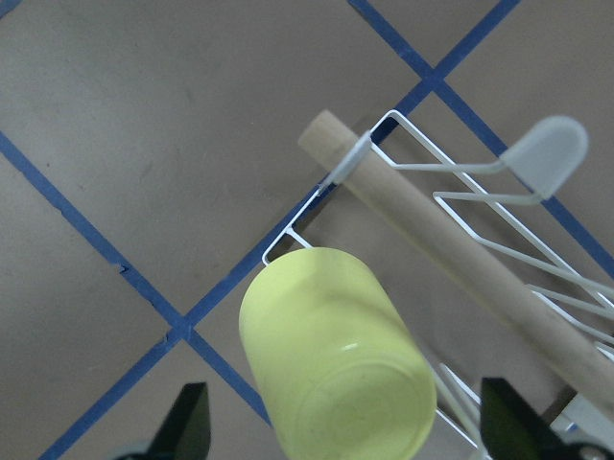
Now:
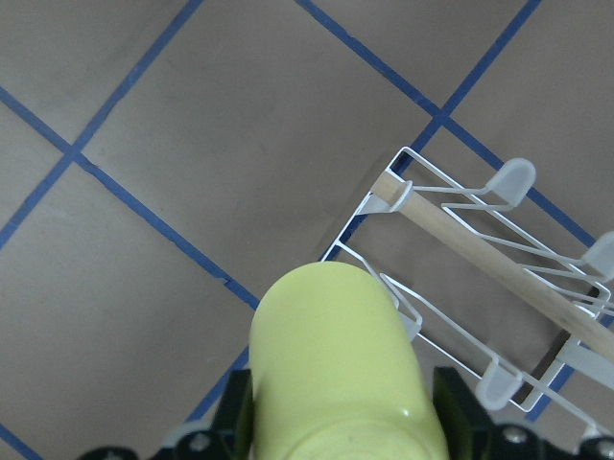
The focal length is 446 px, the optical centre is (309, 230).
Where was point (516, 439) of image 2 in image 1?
on the gripper
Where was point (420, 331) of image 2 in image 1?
hidden
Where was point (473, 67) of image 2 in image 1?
[483, 16]
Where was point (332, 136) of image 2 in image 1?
[284, 90]
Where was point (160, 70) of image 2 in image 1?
out of view
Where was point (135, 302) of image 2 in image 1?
[4, 283]
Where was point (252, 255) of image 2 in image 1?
[162, 238]
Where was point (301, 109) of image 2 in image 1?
[246, 49]
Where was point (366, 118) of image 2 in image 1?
[332, 70]
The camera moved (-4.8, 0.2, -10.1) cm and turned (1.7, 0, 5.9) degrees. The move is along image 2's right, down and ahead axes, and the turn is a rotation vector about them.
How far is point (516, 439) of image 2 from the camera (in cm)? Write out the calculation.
In image 1: it moves with the camera, so can't triangulate
Estimated depth: about 10.6 cm
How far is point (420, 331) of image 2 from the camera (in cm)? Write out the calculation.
In image 1: hidden, so can't triangulate
Estimated depth: about 40.2 cm
